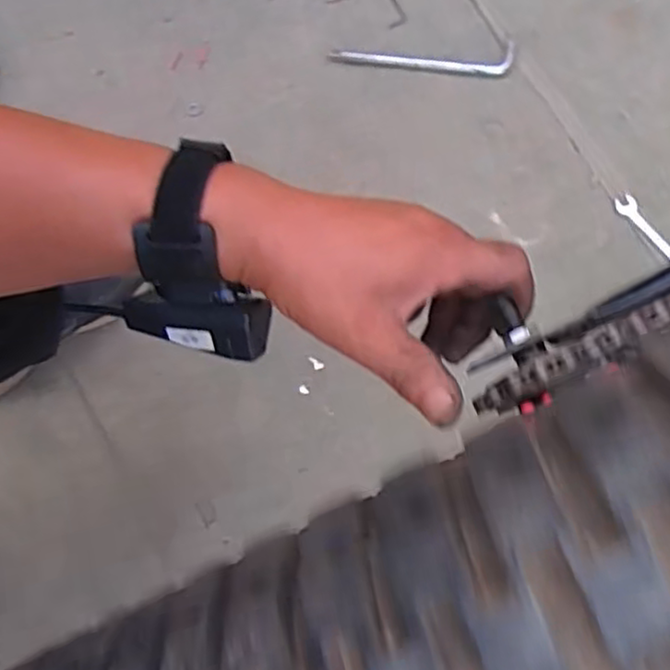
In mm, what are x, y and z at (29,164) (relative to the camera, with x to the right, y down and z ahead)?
(-127, -74, 303)

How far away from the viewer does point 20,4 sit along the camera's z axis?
979 millimetres

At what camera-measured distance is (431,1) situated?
3.056 ft

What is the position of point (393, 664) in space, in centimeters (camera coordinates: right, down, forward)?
(0.8, 4.2, 9.0)

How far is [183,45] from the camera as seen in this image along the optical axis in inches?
36.65

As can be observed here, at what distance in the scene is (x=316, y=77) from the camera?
906 millimetres

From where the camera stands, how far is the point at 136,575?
817 mm

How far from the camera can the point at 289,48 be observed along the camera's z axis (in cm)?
91.7

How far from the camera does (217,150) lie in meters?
0.331

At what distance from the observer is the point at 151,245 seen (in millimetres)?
314

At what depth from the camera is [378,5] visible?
36.30 inches
